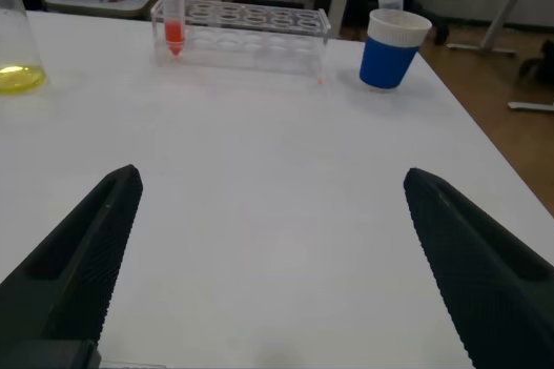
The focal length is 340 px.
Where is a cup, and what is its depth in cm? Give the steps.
Pixel: (398, 29)
Opposite edges: (365, 45), (414, 54)
Size in pixels = √((414 − 365)² + (54 − 45)²) = 50 px
Real size ≈ 6.3 cm
Distance from the camera = focal length × real size / size in pixels = 340 × 6.3 / 50 = 42.8 cm
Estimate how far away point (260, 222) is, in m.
0.294
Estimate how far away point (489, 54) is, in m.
2.695
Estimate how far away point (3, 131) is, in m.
0.354
